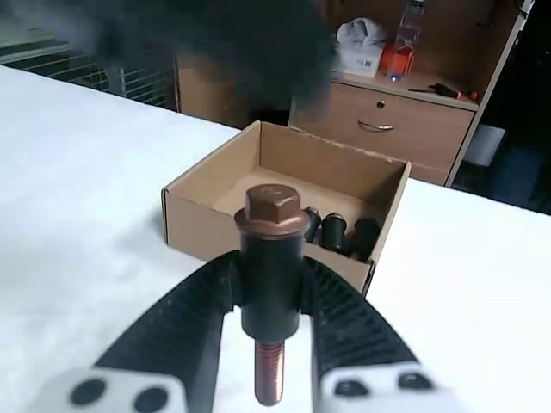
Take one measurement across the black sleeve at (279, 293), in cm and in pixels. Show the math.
Physical size ≈ 2.0 cm
Edge pixels: (242, 296), (302, 292)
Size in the image = √((302 - 242)² + (296 - 292)²) = 60 px
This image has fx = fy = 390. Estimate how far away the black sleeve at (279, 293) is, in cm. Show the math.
Depth = focal length × physical size / size in the image = 390 × 2.0 / 60 = 13.0 cm
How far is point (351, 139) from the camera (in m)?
1.19
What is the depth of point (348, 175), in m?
0.37
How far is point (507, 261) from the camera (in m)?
0.33
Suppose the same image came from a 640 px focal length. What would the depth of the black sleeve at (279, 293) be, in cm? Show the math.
Depth = focal length × physical size / size in the image = 640 × 2.0 / 60 = 21.3 cm
